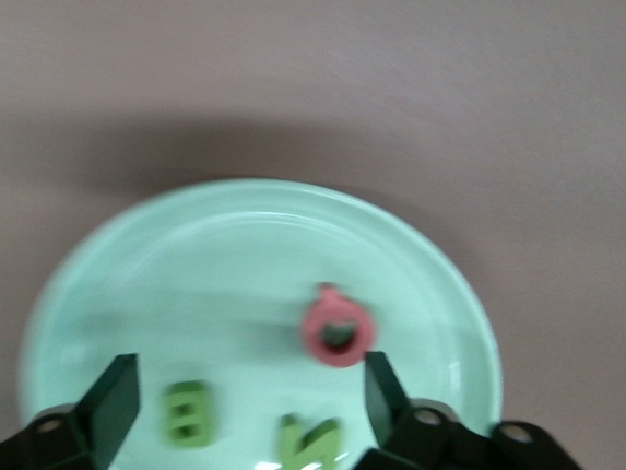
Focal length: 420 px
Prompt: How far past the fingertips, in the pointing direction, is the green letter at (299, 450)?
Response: About 2.9 cm

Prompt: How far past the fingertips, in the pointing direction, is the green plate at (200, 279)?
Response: About 2.6 cm

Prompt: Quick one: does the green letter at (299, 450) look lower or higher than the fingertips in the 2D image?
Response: Lower

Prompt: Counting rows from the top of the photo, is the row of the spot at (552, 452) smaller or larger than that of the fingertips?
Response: Larger

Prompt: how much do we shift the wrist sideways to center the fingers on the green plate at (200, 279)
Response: Left: 2.4 cm

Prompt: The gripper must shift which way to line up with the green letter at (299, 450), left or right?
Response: Right

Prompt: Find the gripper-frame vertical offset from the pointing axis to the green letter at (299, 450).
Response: Down: 5.9 cm

